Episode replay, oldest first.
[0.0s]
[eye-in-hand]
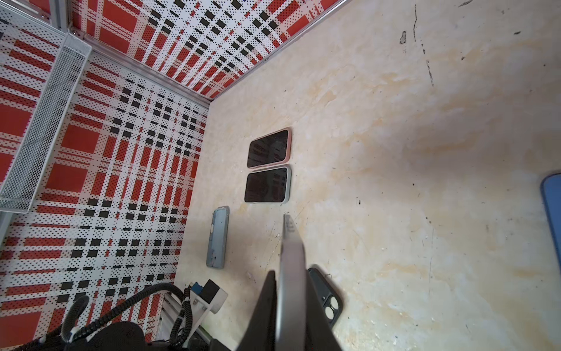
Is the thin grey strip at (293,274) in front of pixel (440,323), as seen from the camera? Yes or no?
Yes.

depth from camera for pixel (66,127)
About 22.9 inches from the camera.

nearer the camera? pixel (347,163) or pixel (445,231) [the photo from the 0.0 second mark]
It looks like pixel (445,231) is nearer.

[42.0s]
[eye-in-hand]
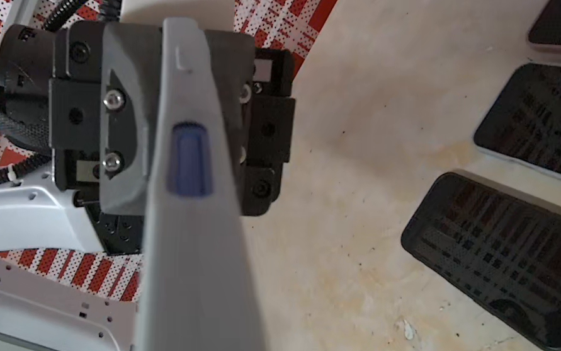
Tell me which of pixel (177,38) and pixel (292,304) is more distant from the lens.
It would be pixel (292,304).

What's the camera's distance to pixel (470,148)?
16.2 inches.

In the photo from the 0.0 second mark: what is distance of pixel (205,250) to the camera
It's roughly 23.2 inches from the lens.

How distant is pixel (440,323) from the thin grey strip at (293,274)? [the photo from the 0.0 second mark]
About 9.9 inches.

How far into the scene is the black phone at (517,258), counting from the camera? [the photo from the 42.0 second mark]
It's roughly 13.1 inches from the lens.

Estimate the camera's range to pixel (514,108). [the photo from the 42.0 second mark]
Pixel (514,108) sits about 15.1 inches away.

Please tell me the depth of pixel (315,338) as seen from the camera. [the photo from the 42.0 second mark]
17.8 inches from the camera.

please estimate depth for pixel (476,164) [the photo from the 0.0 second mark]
Close to 8.6 inches.

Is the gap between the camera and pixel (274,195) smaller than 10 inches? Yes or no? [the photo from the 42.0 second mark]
Yes.

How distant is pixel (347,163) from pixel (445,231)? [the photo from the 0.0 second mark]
I'd say 6.0 inches.

